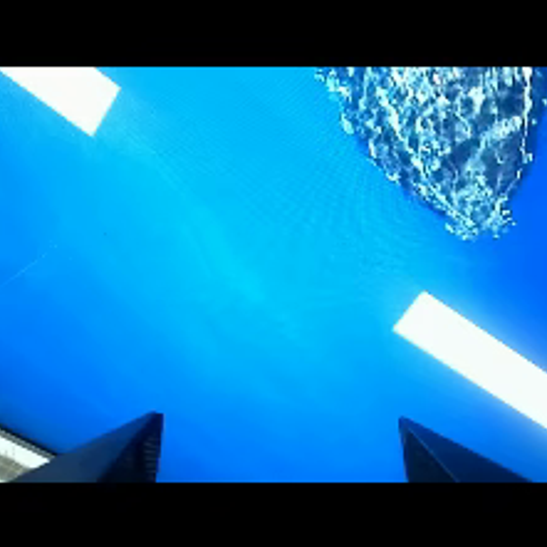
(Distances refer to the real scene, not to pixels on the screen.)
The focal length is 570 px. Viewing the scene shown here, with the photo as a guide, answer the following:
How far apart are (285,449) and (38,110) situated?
11.02 inches

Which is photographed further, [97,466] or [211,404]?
[211,404]

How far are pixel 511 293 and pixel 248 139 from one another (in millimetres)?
197

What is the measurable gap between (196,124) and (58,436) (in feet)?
0.797

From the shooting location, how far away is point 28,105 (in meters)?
0.318

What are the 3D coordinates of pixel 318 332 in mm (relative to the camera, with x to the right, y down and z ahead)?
(30, 40, 381)

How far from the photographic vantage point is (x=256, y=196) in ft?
1.132

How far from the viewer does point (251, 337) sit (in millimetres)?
379

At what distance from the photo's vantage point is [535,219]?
1.189 feet

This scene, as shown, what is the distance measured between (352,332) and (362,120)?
0.447 ft

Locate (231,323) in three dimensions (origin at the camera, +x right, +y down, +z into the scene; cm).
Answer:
(-2.8, 3.3, 37.4)

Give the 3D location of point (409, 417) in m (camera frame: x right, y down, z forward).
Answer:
(0.098, 0.104, 0.411)

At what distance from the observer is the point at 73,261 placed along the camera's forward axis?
1.155 feet

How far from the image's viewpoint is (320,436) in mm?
412

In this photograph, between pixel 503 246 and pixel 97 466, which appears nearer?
pixel 97 466

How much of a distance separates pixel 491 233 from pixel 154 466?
0.917ft

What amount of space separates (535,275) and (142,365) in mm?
264

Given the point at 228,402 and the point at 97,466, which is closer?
the point at 97,466

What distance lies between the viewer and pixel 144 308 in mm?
366

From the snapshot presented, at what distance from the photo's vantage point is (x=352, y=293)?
0.372 m

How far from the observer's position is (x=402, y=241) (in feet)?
1.187
